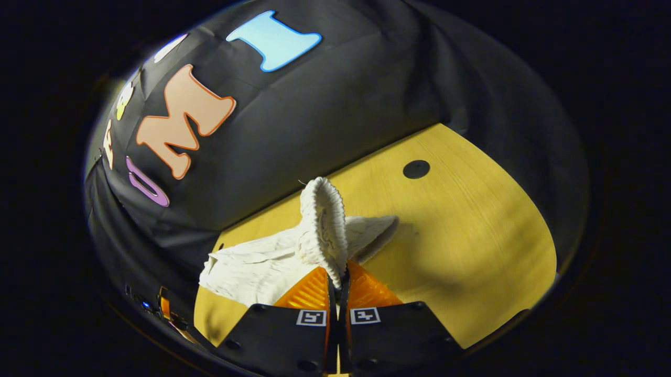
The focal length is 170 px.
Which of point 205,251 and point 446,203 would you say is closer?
point 446,203

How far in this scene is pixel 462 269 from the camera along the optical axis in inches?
5.37

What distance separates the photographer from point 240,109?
0.324 m

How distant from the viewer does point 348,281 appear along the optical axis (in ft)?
0.333

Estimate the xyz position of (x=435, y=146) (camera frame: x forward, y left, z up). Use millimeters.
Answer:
(324, -233, 125)

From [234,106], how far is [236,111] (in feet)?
0.061

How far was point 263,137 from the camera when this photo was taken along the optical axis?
0.387 m

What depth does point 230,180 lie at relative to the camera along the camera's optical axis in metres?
0.481

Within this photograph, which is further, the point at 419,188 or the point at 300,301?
the point at 419,188

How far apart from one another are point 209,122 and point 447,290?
63.2 cm

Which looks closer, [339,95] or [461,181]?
[461,181]

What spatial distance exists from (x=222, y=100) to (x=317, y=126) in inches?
11.00

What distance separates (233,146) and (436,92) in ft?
1.865

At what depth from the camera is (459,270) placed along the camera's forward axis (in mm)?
138

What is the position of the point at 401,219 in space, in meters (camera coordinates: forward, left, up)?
(0.253, -0.108, -0.048)

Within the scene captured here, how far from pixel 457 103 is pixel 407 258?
44.0 centimetres

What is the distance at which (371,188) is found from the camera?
0.357 m

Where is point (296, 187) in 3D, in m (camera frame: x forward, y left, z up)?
(0.520, 0.123, 0.024)

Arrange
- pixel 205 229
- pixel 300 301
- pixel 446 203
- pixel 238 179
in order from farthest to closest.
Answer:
1. pixel 205 229
2. pixel 238 179
3. pixel 446 203
4. pixel 300 301

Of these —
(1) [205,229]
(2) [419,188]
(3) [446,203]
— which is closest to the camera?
(3) [446,203]

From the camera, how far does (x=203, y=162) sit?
1.356 ft

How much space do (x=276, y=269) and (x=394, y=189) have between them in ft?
1.041

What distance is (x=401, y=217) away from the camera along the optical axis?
0.845 feet
